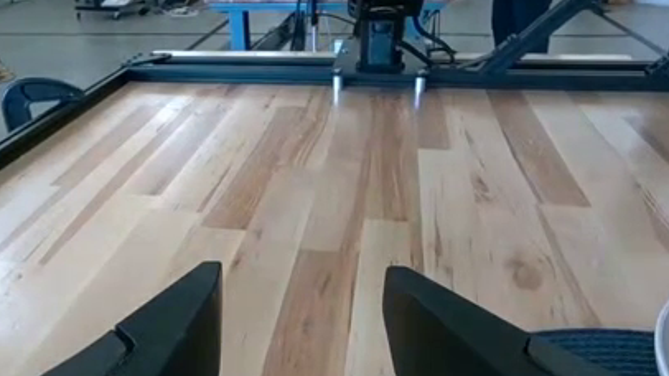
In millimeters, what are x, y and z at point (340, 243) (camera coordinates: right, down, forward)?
(3, 42, 405)

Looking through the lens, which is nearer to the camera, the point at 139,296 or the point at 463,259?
the point at 139,296

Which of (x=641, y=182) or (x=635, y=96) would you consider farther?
(x=635, y=96)

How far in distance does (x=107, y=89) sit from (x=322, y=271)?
50.4 centimetres

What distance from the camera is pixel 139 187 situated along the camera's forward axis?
1.570 ft

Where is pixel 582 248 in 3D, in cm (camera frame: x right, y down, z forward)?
(17.6, 4.4, 40.8)

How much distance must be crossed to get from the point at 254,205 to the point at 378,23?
1.191ft

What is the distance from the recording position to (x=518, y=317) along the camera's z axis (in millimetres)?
338

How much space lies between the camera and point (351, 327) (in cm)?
32.4

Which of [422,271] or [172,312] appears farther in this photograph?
[422,271]

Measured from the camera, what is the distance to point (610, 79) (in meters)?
0.734

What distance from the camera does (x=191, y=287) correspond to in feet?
0.291

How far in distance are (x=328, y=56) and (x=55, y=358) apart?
60.3cm

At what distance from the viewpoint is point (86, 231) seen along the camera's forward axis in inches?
16.11

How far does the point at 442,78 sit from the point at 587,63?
0.655ft

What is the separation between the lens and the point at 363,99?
2.321 ft

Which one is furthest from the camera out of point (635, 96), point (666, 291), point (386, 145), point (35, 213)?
point (635, 96)

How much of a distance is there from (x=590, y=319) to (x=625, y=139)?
12.51 inches

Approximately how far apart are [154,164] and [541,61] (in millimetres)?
551

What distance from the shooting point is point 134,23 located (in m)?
4.385

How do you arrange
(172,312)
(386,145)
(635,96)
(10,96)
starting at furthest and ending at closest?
(635,96)
(10,96)
(386,145)
(172,312)

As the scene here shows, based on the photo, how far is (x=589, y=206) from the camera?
1.520 feet

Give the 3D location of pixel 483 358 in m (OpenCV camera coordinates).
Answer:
(0.019, 0.022, 0.072)
